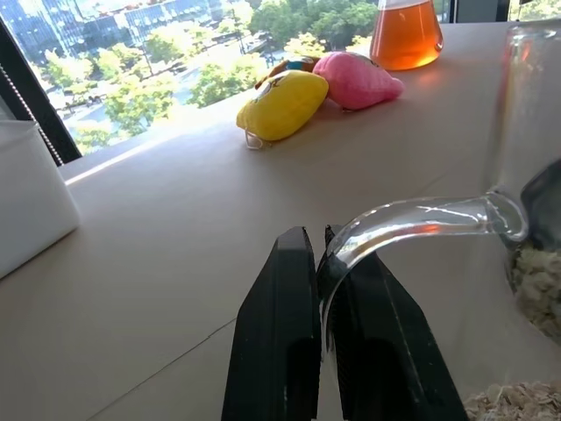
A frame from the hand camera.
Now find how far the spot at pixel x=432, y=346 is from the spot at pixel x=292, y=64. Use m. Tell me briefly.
I'd say 0.403 metres.
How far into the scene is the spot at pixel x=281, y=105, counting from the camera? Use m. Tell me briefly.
Around 0.346 metres.
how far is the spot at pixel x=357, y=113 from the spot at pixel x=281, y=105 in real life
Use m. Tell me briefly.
About 0.091 metres, straight-line.
